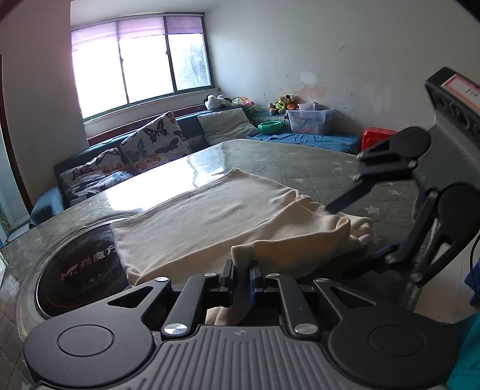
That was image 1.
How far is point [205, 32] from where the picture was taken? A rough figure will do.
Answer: approx. 2.5 meters
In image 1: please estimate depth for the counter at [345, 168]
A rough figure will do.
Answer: approx. 0.4 meters
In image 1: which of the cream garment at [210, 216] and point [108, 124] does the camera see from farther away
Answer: point [108, 124]
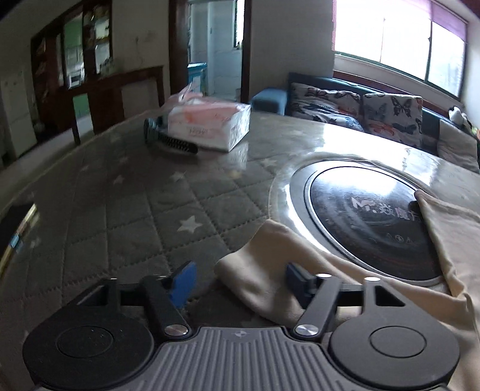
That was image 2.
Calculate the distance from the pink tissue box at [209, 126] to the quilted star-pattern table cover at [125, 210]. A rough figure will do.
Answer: approx. 0.2 meters
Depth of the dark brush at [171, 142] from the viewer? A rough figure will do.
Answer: approx. 0.3 meters
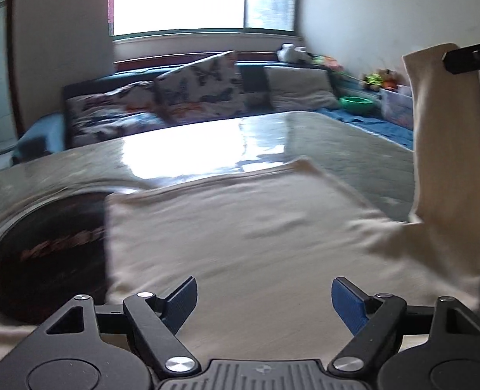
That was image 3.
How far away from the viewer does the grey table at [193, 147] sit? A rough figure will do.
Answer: approx. 0.5 meters
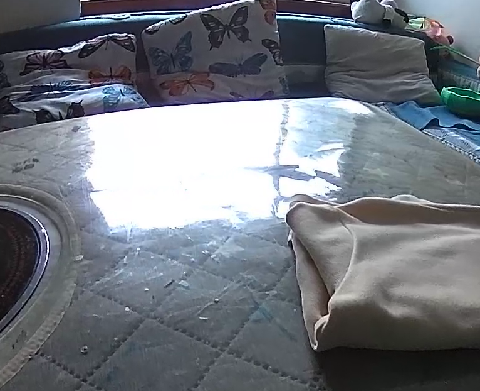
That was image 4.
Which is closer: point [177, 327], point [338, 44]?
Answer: point [177, 327]
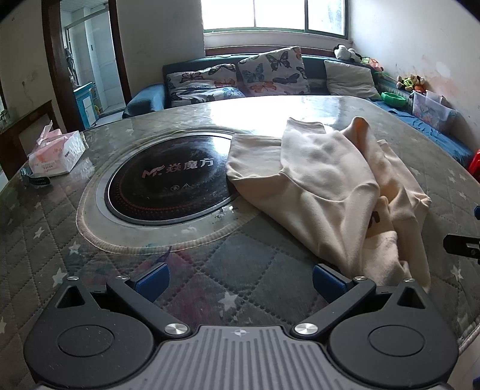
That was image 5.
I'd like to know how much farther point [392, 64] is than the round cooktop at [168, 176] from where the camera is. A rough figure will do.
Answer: approx. 1.4 meters
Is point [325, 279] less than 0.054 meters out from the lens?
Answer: no
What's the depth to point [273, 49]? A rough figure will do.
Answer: approx. 2.0 meters
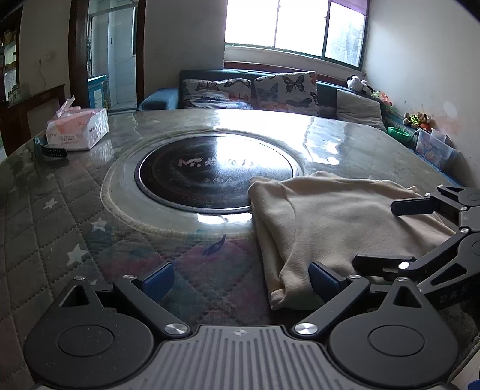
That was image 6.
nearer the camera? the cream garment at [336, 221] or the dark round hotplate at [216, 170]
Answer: the cream garment
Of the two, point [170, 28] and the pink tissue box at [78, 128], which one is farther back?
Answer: point [170, 28]
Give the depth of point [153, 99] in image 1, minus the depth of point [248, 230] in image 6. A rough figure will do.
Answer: 2.3 meters
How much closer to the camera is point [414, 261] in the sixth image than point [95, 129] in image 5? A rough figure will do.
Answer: 0.4 meters
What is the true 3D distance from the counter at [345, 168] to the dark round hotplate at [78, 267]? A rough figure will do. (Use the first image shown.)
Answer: approx. 0.5 meters
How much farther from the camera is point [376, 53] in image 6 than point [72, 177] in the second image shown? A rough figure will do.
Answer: 1.7 meters
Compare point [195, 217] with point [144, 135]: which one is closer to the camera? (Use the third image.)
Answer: point [195, 217]
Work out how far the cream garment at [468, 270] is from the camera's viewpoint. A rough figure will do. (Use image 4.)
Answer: approx. 0.3 meters
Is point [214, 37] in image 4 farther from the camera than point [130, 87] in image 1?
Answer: no
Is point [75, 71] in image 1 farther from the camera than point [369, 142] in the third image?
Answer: yes
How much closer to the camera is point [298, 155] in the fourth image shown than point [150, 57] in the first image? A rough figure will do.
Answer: 1.8 meters
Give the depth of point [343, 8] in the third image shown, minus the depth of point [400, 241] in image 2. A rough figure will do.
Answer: 2.0 meters
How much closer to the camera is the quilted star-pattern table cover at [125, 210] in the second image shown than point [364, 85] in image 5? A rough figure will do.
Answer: 1.5 meters
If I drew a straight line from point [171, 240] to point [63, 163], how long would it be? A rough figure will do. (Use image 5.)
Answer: approx. 0.3 meters
